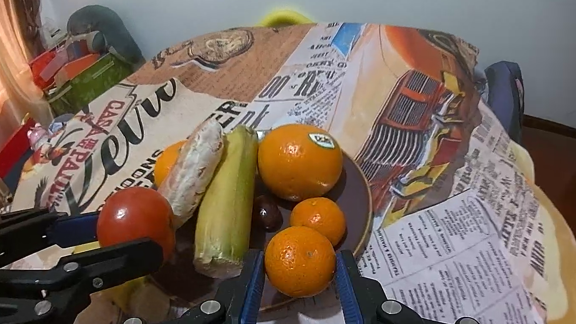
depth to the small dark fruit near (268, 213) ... 19.3 centimeters
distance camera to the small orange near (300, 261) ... 10.9 centimeters
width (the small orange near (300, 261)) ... 3.2 centimeters
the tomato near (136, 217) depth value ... 11.5 centimeters
